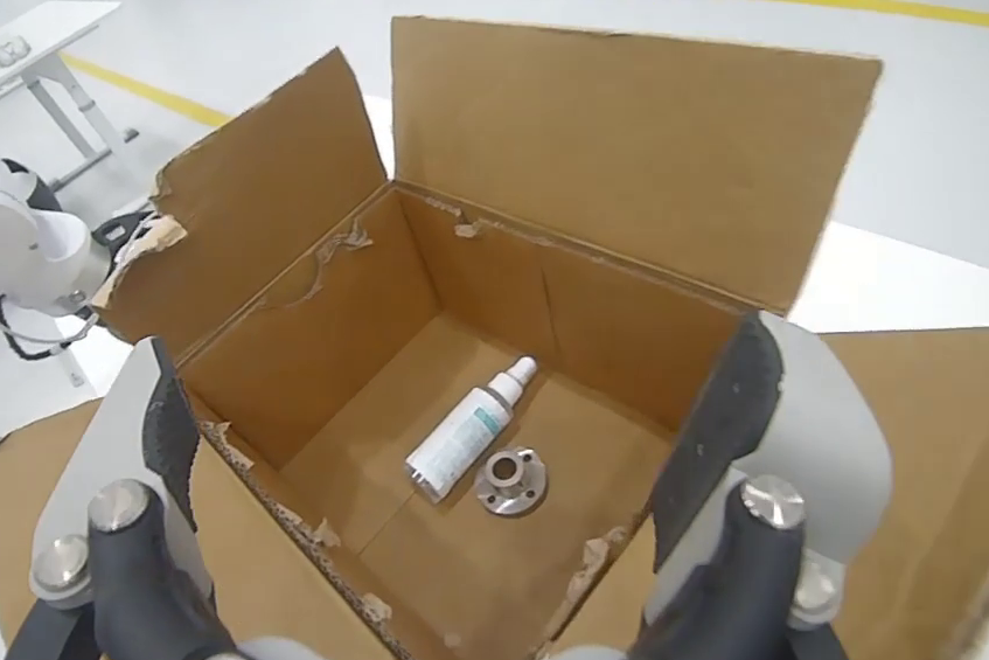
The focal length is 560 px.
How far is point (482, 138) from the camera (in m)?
0.373
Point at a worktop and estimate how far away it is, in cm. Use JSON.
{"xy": [946, 275], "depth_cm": 42.8}
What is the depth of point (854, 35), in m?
1.648
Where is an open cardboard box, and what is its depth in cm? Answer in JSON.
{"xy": [628, 157], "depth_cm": 30.4}
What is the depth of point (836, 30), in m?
1.683
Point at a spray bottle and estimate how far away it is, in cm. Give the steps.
Position in the image: (466, 430)
Edge pixels: (418, 486), (534, 361)
Apparent size = sqrt((534 - 418)**2 + (486 - 361)**2) = 171 px
Actual size ~ 13.7 cm
Depth = focal length * actual size / apparent size = 560 * 13.7 / 171 = 44.9 cm
